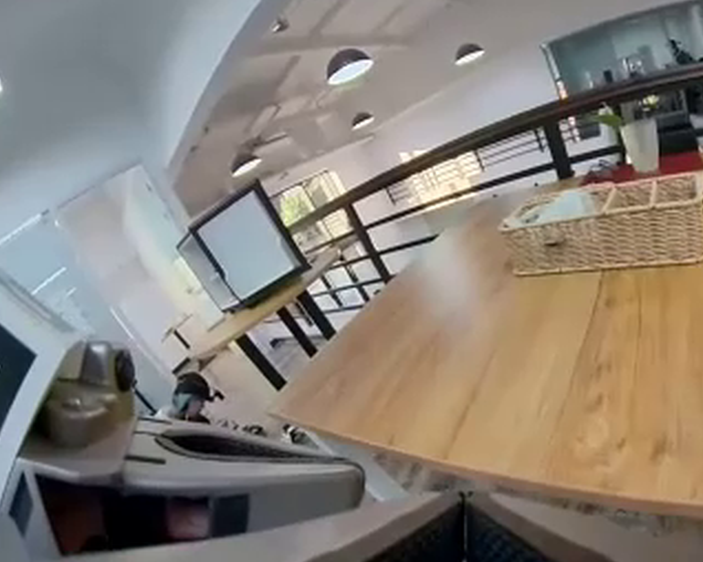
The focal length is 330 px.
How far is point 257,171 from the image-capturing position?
607.8 cm

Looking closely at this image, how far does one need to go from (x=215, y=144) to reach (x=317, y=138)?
1846 mm

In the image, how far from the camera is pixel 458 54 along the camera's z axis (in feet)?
16.982

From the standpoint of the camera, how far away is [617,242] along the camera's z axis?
35.3cm

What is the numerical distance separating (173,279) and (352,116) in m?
4.330

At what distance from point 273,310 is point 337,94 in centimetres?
587.7

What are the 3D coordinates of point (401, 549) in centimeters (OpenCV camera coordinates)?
(0.8, 6.5, 6.6)

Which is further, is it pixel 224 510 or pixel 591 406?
pixel 591 406

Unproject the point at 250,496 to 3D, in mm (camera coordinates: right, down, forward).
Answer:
(-41, 75, 111)

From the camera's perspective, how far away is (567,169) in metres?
1.106

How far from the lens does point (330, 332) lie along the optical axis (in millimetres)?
1932

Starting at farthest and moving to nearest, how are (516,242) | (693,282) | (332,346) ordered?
(332,346)
(516,242)
(693,282)

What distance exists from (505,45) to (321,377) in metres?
6.555

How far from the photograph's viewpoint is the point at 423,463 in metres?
0.305

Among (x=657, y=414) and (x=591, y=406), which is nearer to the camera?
(x=657, y=414)

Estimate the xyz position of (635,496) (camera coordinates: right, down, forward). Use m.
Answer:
(0.182, 0.146, 0.139)

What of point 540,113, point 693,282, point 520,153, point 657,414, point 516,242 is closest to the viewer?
point 657,414

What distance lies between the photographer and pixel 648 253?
0.324 m

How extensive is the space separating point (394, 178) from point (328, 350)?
128.3 cm

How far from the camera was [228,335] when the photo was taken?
1.566 meters

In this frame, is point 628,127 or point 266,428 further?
point 266,428

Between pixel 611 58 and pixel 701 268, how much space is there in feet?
20.901

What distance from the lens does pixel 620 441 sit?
0.589 ft
